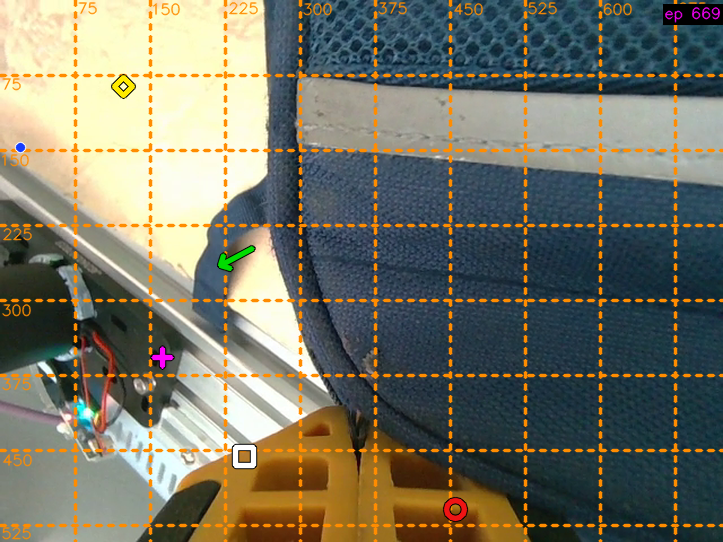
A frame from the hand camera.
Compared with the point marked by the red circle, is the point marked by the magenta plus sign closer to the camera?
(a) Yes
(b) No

b

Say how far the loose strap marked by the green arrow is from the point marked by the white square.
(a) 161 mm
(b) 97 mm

a

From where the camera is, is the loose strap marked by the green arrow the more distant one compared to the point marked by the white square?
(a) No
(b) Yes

b

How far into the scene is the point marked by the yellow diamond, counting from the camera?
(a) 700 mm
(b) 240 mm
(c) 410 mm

b

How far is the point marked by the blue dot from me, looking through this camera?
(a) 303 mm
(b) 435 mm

a

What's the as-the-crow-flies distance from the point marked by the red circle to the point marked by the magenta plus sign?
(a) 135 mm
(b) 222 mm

b

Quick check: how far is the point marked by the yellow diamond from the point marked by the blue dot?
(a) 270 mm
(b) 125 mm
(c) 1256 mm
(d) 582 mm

b

